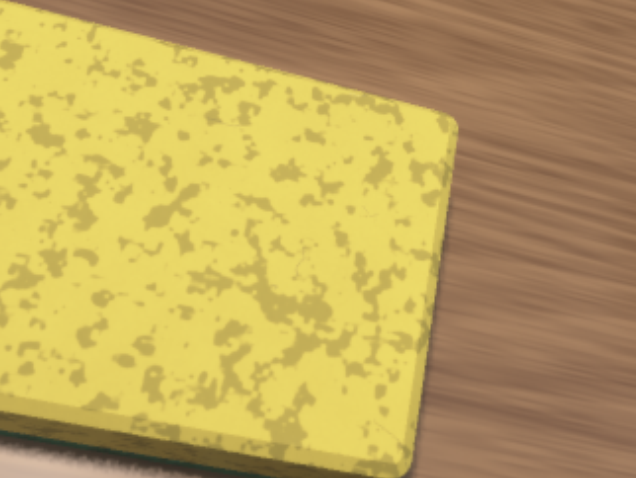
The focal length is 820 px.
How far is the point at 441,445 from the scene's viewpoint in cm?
15.4

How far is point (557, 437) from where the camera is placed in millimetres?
157

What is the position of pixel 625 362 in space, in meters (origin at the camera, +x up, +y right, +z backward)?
(-0.026, 0.064, -0.164)

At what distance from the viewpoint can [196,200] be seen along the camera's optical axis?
5.27 inches

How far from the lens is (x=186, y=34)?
7.11 inches

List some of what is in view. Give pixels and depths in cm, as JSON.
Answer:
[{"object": "sponge", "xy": [115, 241], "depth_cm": 13.0}]

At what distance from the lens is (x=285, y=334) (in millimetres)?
127

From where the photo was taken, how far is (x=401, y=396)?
0.126 m

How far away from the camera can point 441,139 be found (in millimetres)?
144

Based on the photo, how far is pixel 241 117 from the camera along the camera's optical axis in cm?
14.0
